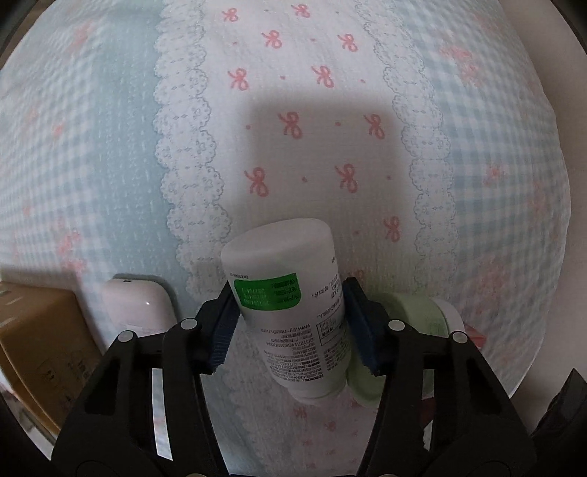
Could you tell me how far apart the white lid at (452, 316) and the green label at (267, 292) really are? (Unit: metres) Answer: Roughly 0.082 m
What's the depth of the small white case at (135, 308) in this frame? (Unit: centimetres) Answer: Roughly 10.5 cm
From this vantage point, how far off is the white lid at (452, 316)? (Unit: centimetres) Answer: Roughly 7.7 cm
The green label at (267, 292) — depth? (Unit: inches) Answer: Roughly 3.2 in
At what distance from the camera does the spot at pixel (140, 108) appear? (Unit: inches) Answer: Roughly 3.7 in
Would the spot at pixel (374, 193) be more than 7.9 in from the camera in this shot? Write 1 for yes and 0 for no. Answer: 0
